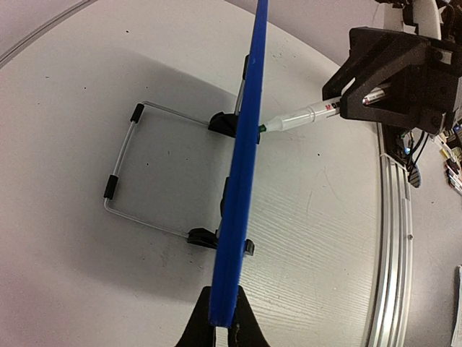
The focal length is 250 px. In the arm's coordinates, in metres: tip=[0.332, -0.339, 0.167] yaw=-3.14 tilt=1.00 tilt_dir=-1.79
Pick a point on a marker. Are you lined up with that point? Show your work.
Marker: pixel (323, 110)
Spot straight below the gripper: (174, 294)
Offset right in the image ~ 0.048 m
Offset up in the image ~ 0.090 m
Image right, in the arm's axes = (cos(yaw), sin(yaw)) = (cos(-3.14), sin(-3.14)) = (-1.000, -0.002)
Image up, in the arm's axes = (-sin(yaw), cos(yaw)) = (0.002, -1.000)
Move = offset right * image right + offset up * image up = 0.048 * (-1.000, -0.002) + 0.090 * (0.002, -1.000) = (-0.048, -0.090) m
New position = tip + move = (0.332, -0.339) + (-0.048, -0.090) = (0.284, -0.429) m
Distance to move = sqrt((-0.048)**2 + (-0.090)**2) = 0.102 m
Lined up (within 0.02 m)? 0.102 >= 0.02, so no
